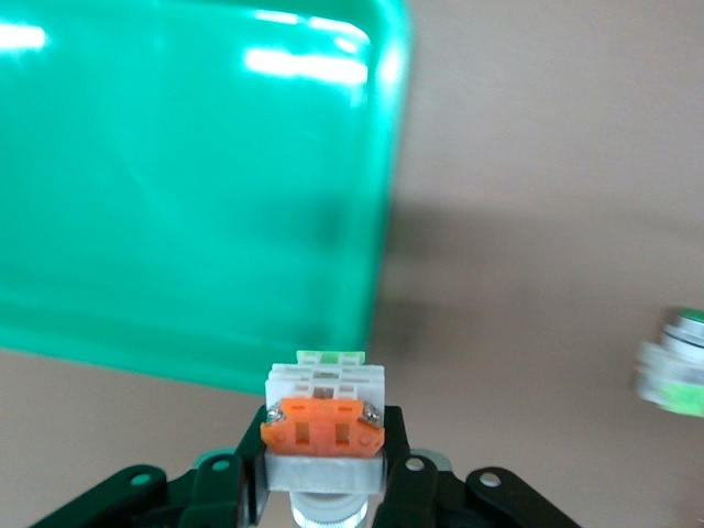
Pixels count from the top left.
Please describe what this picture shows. The picture shows black gripper fingers holding a white component with an orange part beside a shiny green tray on a plain greyish-beige surface, with another white and green component at the right edge.
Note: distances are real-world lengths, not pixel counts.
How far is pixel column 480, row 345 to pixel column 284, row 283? ~5.6 inches
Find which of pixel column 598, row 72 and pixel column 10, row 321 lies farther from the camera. pixel column 10, row 321
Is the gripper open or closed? The gripper is closed around an object.
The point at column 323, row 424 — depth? ~5.0 inches
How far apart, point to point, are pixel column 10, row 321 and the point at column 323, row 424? ~11.7 inches
